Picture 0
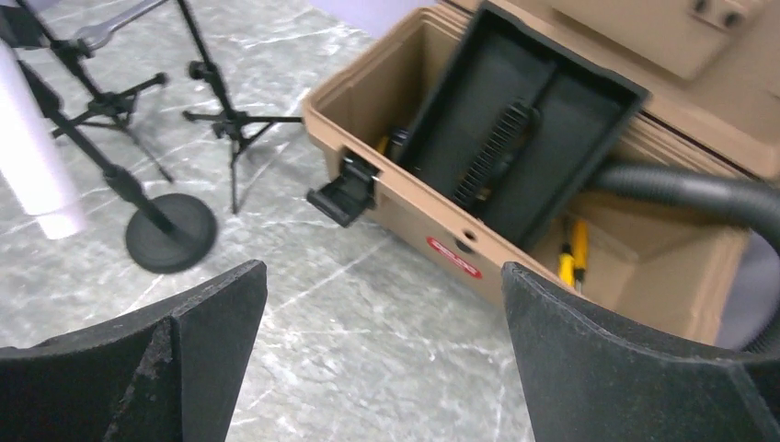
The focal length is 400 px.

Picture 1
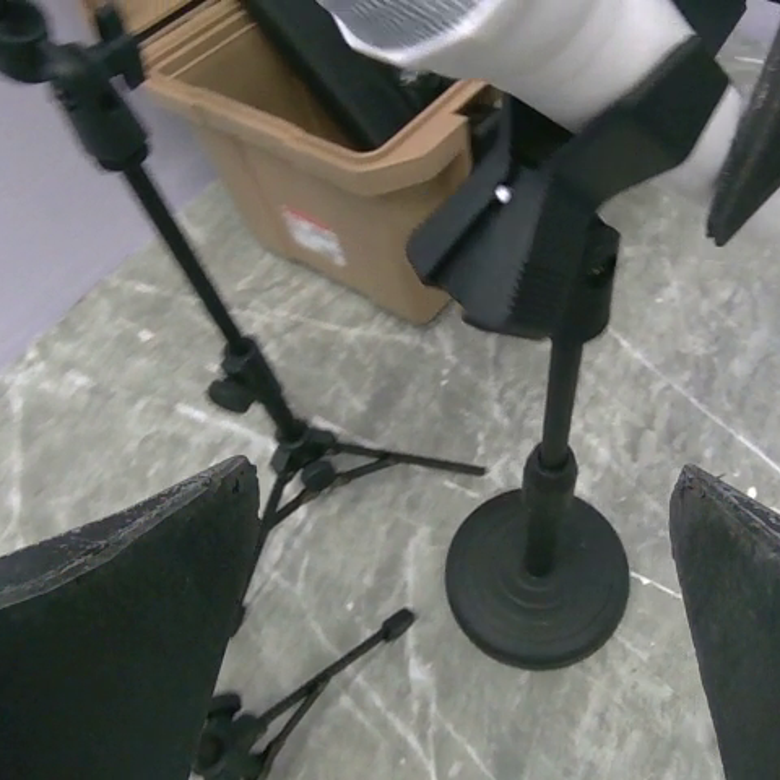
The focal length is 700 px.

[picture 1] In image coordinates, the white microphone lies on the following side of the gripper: right.
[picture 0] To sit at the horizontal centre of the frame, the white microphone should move right.
